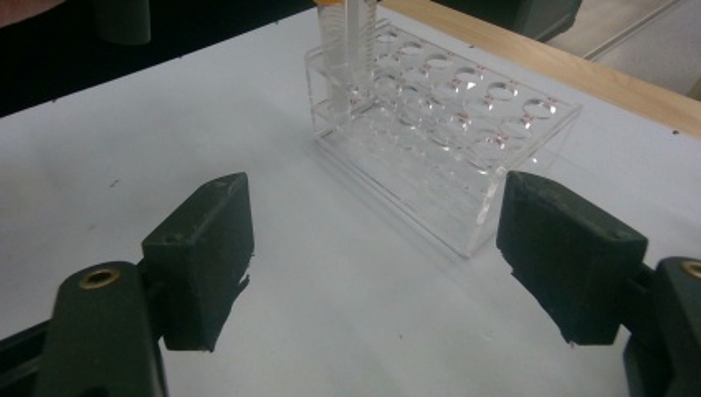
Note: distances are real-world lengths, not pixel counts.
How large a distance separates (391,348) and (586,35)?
7.508ft

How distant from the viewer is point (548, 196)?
0.09 m

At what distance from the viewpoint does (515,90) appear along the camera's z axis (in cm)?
21.1

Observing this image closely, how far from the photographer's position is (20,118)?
12.66 inches

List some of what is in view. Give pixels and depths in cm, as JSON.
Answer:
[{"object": "matte white tabletop", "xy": [348, 316], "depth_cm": 19.7}]

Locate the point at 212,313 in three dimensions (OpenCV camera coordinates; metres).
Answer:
(-0.029, 0.024, 0.077)

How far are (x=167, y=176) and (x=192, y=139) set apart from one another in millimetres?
42

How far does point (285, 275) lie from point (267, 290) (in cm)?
1.3

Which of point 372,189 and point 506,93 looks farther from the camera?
point 372,189

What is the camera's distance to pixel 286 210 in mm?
247

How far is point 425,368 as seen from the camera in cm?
17.8

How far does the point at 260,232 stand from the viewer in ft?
0.77

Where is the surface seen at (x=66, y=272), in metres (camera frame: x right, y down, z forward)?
(-0.174, 0.045, 0.219)

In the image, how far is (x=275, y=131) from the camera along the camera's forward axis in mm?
302

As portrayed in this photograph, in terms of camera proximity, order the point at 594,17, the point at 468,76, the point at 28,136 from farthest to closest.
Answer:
the point at 594,17
the point at 28,136
the point at 468,76

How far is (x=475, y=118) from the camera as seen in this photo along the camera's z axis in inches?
7.71

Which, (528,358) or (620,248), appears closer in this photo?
(620,248)

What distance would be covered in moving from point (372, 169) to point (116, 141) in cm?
21.7
